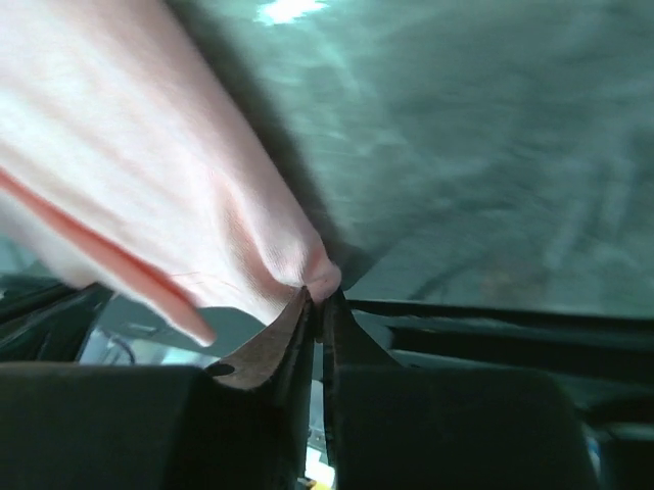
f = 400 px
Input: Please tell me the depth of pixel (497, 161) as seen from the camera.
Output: 7.3 cm
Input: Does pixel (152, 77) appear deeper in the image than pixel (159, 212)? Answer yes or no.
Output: No
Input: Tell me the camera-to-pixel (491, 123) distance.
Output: 6.7 cm
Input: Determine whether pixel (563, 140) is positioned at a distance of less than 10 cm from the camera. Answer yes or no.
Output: Yes
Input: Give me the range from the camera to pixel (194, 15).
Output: 7.0 cm
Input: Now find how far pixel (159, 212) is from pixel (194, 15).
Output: 7.6 cm
